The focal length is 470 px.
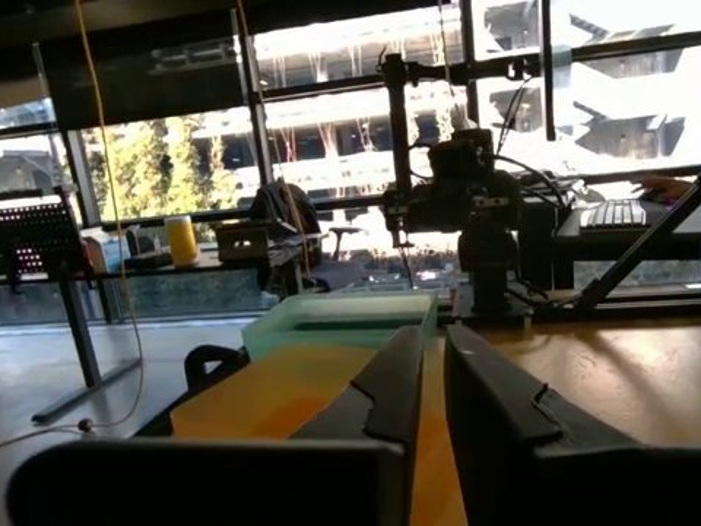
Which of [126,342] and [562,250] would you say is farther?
[126,342]

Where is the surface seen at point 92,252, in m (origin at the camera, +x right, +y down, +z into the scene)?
(-1.289, -0.054, 2.483)

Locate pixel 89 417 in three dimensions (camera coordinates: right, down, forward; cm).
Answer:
(-139.4, 83.0, 263.9)

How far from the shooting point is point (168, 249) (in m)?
2.48

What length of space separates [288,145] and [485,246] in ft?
9.08

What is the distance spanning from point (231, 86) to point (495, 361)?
3530 mm

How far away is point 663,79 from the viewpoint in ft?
8.68

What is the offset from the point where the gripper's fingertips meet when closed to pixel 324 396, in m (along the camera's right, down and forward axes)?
(-0.049, 0.138, 0.456)

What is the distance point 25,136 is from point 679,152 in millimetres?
4559

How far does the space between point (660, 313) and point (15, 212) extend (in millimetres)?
2861

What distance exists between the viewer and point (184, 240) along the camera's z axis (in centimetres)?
234.7

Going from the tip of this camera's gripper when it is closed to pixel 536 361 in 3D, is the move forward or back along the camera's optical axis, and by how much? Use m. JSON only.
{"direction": "forward", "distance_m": 0.480}

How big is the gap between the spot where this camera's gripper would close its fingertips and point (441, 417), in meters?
0.41

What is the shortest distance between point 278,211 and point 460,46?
156.9 centimetres

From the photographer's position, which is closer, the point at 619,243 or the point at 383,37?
the point at 619,243

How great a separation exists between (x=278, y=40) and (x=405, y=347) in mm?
3462

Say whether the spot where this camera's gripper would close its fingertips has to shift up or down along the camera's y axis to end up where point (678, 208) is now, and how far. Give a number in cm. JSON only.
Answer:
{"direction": "up", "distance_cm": 9.8}

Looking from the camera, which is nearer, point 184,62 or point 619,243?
point 619,243

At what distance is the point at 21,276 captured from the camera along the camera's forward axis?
102.01 inches

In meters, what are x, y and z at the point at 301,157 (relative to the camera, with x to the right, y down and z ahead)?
(-0.328, -0.724, 3.293)

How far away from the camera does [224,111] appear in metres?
3.35

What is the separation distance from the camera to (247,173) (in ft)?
11.12

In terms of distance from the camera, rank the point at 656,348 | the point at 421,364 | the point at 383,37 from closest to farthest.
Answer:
the point at 421,364
the point at 656,348
the point at 383,37

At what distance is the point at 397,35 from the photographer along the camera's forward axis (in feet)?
9.87

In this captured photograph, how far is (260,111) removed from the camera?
3.29 m

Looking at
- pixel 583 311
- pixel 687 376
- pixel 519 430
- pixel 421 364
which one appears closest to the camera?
pixel 519 430

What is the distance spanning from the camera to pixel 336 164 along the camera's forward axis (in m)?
3.25
